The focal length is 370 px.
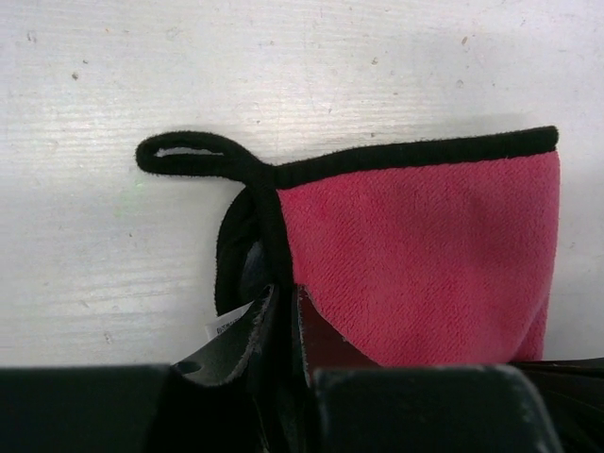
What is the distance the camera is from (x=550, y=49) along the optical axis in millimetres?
173

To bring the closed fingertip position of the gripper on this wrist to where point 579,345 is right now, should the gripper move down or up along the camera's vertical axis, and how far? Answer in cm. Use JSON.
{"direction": "down", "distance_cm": 3.9}

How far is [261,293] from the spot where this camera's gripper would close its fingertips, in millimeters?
11

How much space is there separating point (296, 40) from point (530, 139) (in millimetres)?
106

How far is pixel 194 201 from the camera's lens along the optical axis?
0.493ft

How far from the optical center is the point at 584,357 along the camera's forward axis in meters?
0.201

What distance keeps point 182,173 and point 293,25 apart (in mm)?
75

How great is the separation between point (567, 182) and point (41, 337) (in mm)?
251

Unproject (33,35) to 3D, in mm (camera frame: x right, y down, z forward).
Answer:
(-99, -70, 132)

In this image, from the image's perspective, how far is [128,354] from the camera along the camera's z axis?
153mm

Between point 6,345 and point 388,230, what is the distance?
0.522ft

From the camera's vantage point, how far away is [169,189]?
148 mm

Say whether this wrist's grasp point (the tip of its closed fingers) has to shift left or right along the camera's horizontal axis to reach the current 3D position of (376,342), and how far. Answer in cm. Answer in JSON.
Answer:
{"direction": "right", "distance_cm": 3.7}

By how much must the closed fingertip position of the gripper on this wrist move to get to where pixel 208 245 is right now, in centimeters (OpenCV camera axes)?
(-3.4, -1.8, 0.5)

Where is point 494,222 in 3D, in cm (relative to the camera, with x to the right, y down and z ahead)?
(7.9, -0.3, 15.6)

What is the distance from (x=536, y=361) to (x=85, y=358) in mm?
203

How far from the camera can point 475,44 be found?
16.6 centimetres

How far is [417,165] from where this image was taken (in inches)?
6.00

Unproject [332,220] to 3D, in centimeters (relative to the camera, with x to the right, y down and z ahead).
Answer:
(1.0, -0.4, 14.9)

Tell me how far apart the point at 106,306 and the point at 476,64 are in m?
0.193

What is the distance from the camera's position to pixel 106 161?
14.2cm

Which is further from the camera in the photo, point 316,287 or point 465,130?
point 465,130

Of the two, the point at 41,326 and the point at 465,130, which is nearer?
the point at 41,326

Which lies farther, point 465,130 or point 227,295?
point 465,130

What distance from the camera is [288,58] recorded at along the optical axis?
150 mm
